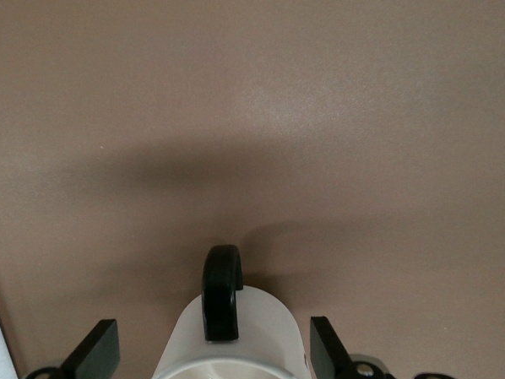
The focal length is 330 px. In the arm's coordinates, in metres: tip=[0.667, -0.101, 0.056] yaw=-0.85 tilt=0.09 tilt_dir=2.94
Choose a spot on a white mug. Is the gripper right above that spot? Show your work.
White mug: at (247, 359)
Spot straight below the gripper: (215, 322)
Offset right in the image ~ 0.016 m
Offset up in the image ~ -0.009 m
Image right, in the arm's axes = (cos(yaw), sin(yaw)) = (cos(-0.85), sin(-0.85)) = (0.660, -0.751)
Image up, in the arm's axes = (-sin(yaw), cos(yaw)) = (0.751, 0.660)
Move = offset right * image right + offset up * image up = 0.016 * (0.660, -0.751) + (-0.009) * (0.751, 0.660) = (0.004, -0.018) m
Target = tip + move = (0.667, -0.101) + (0.004, -0.018) = (0.671, -0.119) m
Distance to move = sqrt(0.004**2 + (-0.018)**2) = 0.018 m
Lined up (within 0.02 m)? 0.018 < 0.02, so yes
